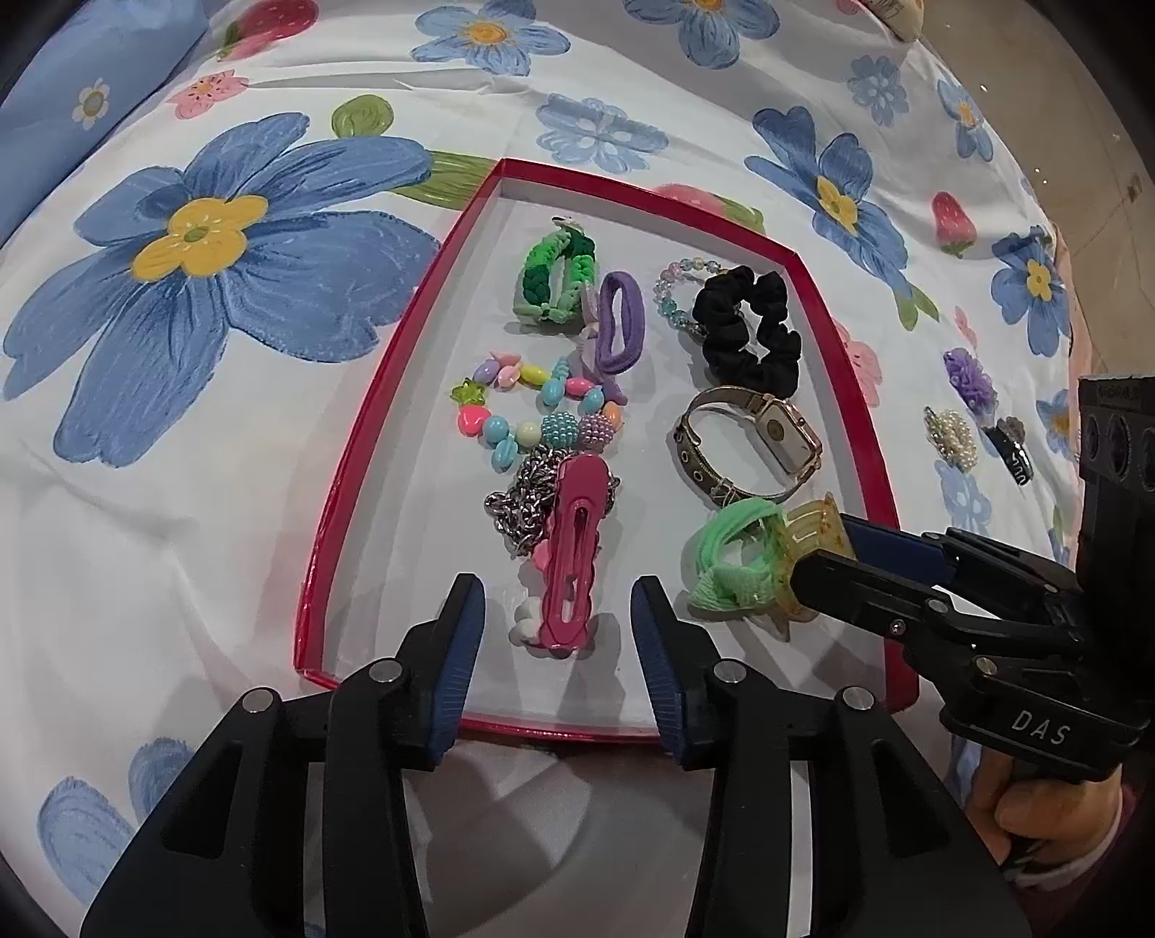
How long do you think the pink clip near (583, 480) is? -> approximately 2.3 in
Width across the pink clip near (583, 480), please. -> approximately 0.5 in
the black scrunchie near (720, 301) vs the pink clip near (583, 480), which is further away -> the black scrunchie
